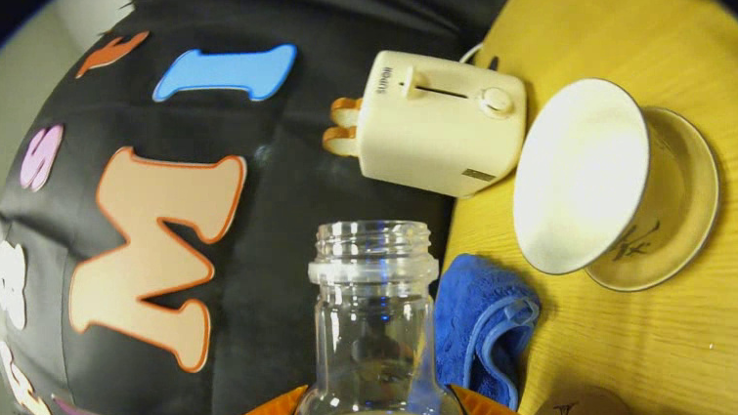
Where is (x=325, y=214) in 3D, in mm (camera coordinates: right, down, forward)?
(-68, 11, 483)

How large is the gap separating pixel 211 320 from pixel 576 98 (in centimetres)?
52.3

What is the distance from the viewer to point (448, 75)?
0.271 meters

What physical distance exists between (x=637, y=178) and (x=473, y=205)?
37.3 centimetres

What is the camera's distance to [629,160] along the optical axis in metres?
0.080

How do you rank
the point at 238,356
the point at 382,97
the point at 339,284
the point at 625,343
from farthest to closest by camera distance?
1. the point at 238,356
2. the point at 382,97
3. the point at 625,343
4. the point at 339,284

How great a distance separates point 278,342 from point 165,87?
1.942ft

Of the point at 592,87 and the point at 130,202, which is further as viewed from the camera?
the point at 130,202

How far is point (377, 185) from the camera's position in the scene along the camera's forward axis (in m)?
0.498

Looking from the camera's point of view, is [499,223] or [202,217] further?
[202,217]

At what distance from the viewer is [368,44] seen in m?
0.469

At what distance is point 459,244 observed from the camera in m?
0.453

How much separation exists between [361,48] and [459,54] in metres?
0.180

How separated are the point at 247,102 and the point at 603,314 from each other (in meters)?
0.550

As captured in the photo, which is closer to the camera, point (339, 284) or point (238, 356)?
point (339, 284)

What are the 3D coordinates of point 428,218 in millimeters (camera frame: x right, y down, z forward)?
(96, 18, 499)

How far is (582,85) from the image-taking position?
0.343ft

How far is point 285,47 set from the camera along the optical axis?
1.654 feet

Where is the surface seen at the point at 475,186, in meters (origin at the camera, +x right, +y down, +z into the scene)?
(0.130, -0.033, 0.371)

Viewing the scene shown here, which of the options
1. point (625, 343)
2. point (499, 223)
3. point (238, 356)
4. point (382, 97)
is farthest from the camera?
point (238, 356)

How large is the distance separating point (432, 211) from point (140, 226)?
1.624 feet

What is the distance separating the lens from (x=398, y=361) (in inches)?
2.92

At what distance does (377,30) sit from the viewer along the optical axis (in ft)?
1.528
